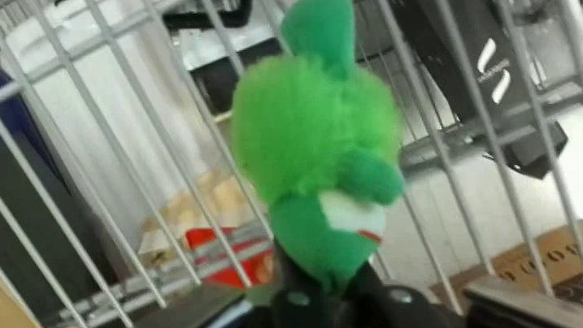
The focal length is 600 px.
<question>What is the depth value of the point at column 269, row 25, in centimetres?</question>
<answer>Around 58.5 cm</answer>
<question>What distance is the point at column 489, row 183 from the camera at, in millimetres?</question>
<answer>Around 1058 mm</answer>
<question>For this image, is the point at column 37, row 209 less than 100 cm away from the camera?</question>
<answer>Yes</answer>
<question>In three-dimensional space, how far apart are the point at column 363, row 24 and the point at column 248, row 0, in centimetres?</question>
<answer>Around 36.2 cm</answer>
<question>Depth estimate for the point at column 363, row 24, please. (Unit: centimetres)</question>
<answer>Around 91.9 cm</answer>
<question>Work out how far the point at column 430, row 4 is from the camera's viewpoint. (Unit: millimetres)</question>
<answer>Around 695 mm</answer>
